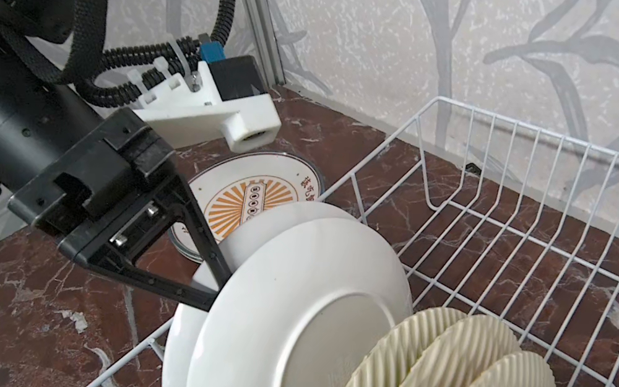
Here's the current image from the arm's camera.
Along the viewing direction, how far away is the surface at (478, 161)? 59.7 cm.
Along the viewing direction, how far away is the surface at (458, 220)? 49.9 cm.
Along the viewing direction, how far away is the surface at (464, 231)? 48.5 cm.
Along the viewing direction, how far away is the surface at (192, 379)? 23.5 cm.
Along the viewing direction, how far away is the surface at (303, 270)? 26.3 cm.
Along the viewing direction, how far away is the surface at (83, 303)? 52.7 cm.
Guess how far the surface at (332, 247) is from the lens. 27.9 cm.
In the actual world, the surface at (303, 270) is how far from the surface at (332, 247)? 2.7 cm.
